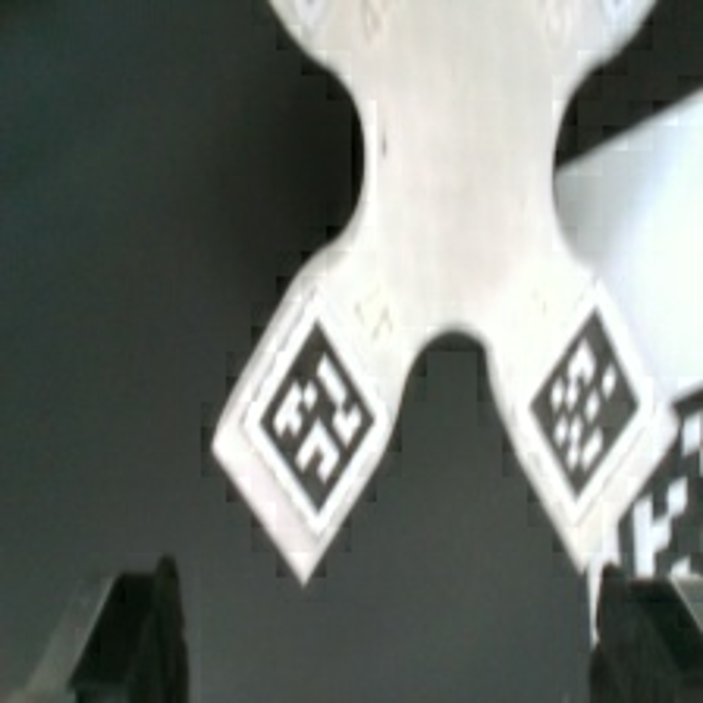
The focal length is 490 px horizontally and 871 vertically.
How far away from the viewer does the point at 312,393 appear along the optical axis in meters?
0.115

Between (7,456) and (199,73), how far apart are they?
3.61 inches

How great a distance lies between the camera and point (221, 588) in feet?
0.550

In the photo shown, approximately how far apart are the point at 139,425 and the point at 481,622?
4.78 inches

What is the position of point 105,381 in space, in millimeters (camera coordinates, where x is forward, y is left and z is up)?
(153, 77, -6)

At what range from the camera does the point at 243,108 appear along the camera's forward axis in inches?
5.54

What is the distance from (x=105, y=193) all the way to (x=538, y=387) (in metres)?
0.122

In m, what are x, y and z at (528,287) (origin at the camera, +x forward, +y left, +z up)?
(0.113, -0.039, 0.008)

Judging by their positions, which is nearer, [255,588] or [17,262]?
[17,262]

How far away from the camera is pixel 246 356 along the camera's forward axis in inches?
6.05

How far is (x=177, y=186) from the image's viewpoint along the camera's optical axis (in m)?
0.144

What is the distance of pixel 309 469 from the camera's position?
0.386 ft

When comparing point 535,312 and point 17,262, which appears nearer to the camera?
point 535,312

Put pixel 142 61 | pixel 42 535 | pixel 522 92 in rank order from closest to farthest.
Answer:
pixel 522 92, pixel 142 61, pixel 42 535

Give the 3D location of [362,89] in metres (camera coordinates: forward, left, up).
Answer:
(0.103, -0.001, 0.030)

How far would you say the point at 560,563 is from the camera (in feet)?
0.570

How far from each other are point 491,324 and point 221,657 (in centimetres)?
11.6

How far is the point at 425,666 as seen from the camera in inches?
7.02

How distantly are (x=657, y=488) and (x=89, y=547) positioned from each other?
19.1 cm

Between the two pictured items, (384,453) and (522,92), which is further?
(384,453)

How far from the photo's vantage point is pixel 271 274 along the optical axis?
0.490ft

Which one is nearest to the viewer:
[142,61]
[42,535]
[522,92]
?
[522,92]

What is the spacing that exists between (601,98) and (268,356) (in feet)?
0.351
